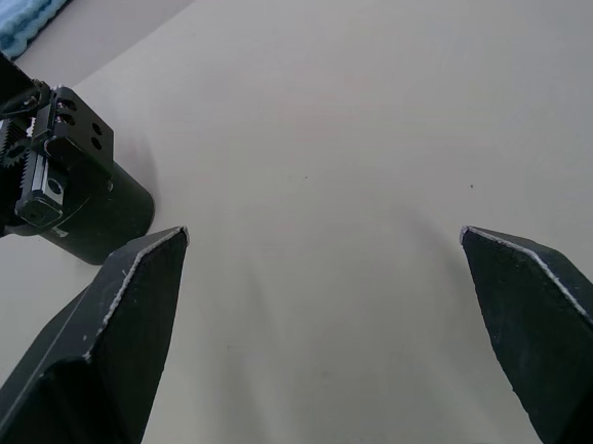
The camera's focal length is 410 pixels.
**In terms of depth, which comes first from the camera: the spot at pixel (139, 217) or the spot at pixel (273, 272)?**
The spot at pixel (273, 272)

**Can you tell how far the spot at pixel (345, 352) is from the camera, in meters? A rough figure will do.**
0.13m

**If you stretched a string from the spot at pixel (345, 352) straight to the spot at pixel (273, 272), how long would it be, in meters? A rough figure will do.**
0.04m

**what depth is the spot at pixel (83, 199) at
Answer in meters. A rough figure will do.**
0.17m

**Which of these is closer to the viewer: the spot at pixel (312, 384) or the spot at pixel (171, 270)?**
The spot at pixel (171, 270)

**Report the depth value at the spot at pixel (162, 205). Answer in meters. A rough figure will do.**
0.21m

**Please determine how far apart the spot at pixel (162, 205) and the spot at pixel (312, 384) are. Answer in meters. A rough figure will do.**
0.13m

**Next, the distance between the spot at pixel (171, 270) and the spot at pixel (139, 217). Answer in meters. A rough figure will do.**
0.12m

